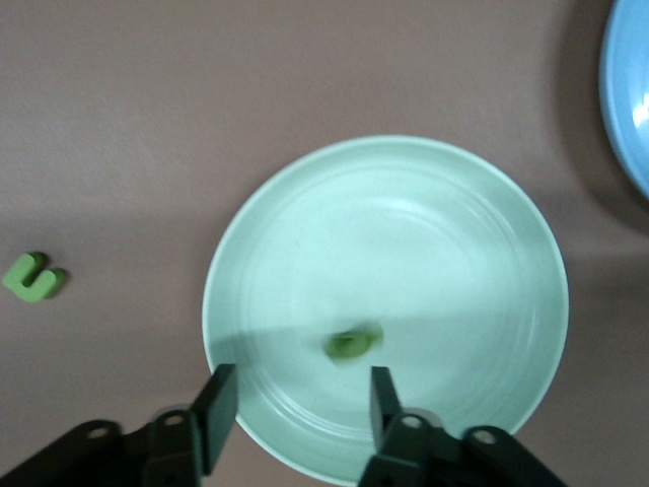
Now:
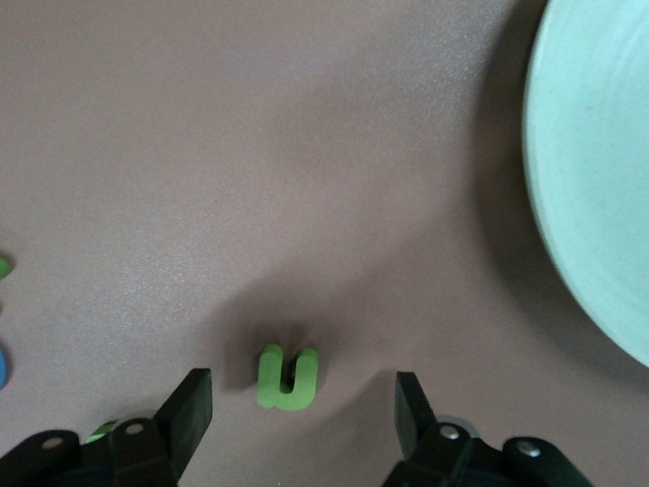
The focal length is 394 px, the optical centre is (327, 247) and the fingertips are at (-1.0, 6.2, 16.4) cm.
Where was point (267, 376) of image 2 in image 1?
[17, 269]
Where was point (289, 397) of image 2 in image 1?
[24, 289]
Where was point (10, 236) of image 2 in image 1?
out of view
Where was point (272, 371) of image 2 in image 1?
[20, 267]
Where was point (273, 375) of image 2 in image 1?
[21, 270]
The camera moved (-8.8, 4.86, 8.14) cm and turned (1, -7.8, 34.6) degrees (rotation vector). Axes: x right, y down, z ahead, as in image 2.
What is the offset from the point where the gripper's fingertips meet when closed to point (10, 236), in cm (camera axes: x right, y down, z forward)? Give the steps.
Match in image 1: out of view, so can't triangulate
Depth by eye ≈ 15.7 cm
Right of the camera ≈ -12.8 cm
Down from the camera ≈ -0.4 cm
From the fingertips = (right, down, depth) − fingertips = (-12.8, -0.4, 15.7) − (-1.0, 6.2, 16.4) = (-11.8, -6.6, -0.7) cm
If I closed now, would that point be between the fingertips? no
